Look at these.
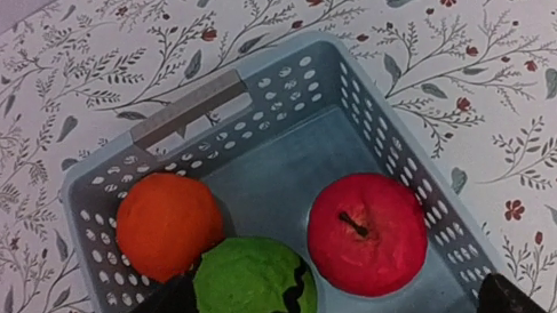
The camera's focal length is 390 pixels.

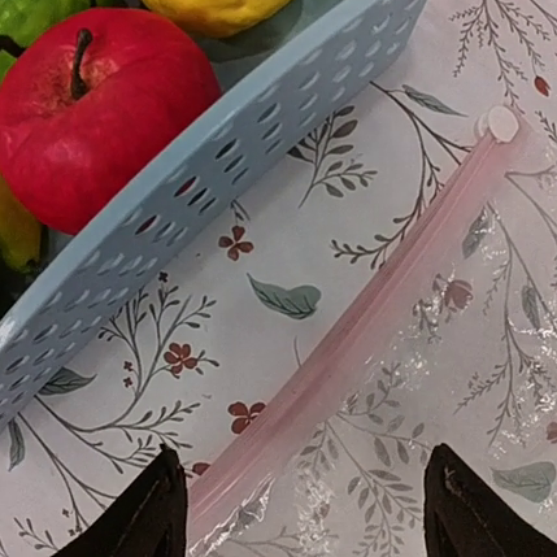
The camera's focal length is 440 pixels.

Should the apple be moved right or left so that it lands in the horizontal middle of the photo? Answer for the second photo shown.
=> Right.
